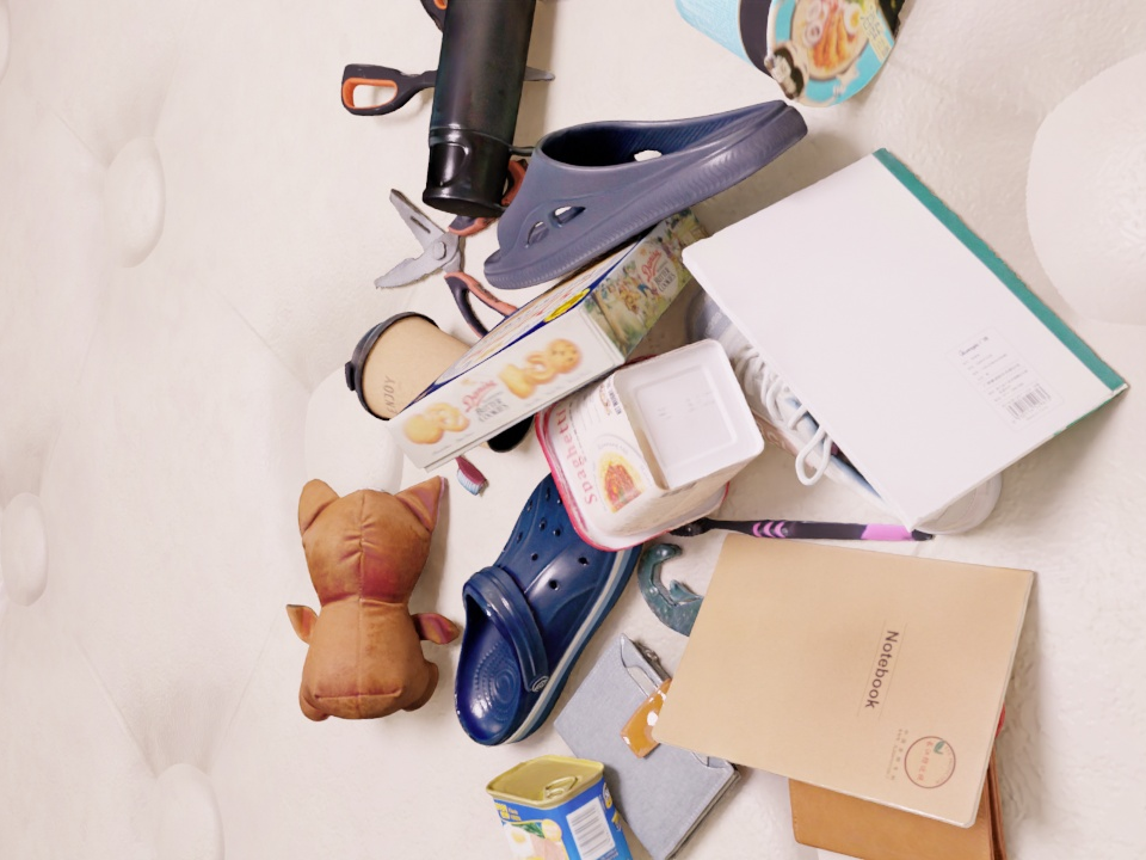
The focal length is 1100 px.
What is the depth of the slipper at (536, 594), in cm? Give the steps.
Edges: (550, 475), (485, 745)
Physical span parallel to the image plane ~ 20.3 cm
Span in pixels = sqrt((550 - 485)**2 + (745 - 475)**2) = 278 px
Depth = focal length * physical span / span in pixels = 1100 * 20.3 / 278 = 80.3 cm
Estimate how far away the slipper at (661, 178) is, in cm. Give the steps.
Edges: (484, 276), (796, 109)
Physical span parallel to the image plane ~ 23.2 cm
Span in pixels = sqrt((796 - 484)**2 + (276 - 109)**2) = 354 px
Depth = focal length * physical span / span in pixels = 1100 * 23.2 / 354 = 72.1 cm
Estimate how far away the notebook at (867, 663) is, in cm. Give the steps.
Edges: (693, 626), (1005, 701)
Physical span parallel to the image plane ~ 19.0 cm
Span in pixels = sqrt((1005 - 693)**2 + (701 - 626)**2) = 321 px
Depth = focal length * physical span / span in pixels = 1100 * 19.0 / 321 = 65.1 cm
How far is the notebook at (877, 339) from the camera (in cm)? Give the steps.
Edges: (795, 193), (1017, 463)
Physical span parallel to the image plane ~ 19.5 cm
Span in pixels = sqrt((1017 - 795)**2 + (463 - 193)**2) = 350 px
Depth = focal length * physical span / span in pixels = 1100 * 19.5 / 350 = 61.3 cm
